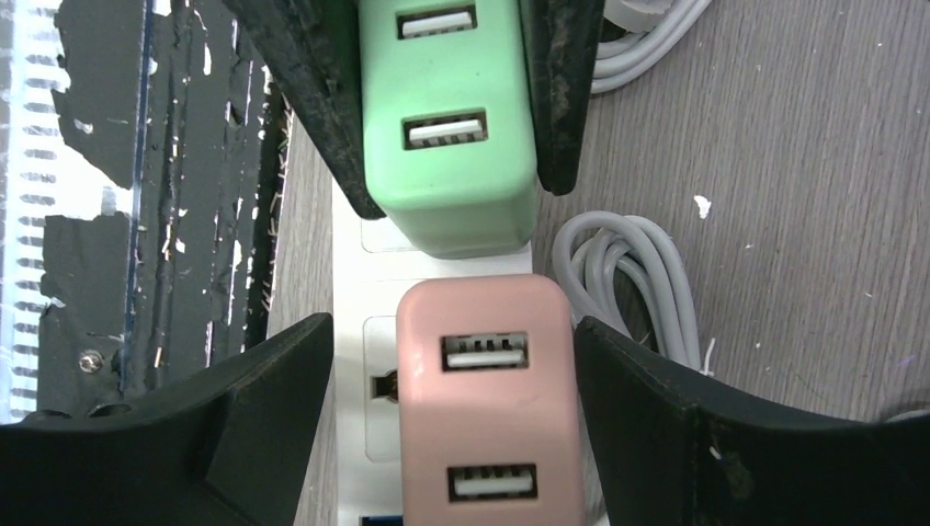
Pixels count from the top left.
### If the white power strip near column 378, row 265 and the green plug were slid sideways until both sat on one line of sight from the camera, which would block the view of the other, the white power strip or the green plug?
the green plug

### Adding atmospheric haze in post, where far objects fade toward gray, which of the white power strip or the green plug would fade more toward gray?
the white power strip

